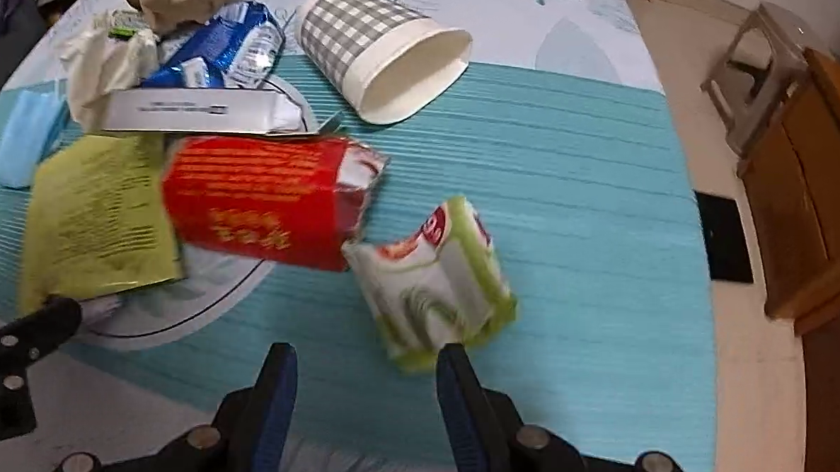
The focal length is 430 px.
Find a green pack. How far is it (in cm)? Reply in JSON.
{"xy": [436, 293], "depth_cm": 16.7}
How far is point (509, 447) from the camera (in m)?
0.075
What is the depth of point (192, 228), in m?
0.194
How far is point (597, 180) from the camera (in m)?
0.202
